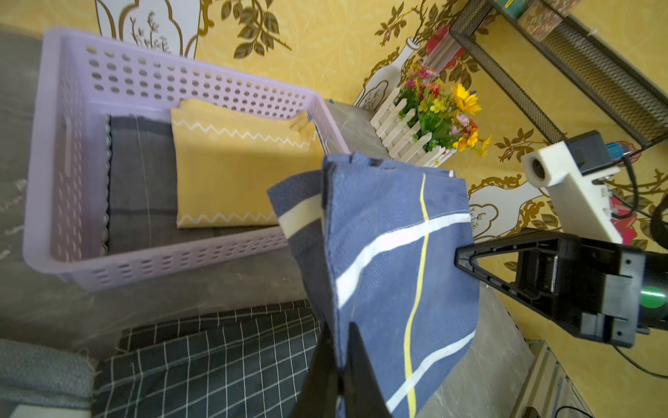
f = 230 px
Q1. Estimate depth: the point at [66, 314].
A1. approximately 19.9 centimeters

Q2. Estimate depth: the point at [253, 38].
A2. approximately 45.4 centimeters

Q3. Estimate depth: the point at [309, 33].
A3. approximately 49.1 centimeters

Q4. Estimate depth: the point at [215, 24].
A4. approximately 40.8 centimeters

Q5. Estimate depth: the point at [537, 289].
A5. approximately 20.0 centimeters

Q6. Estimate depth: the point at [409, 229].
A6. approximately 15.3 centimeters

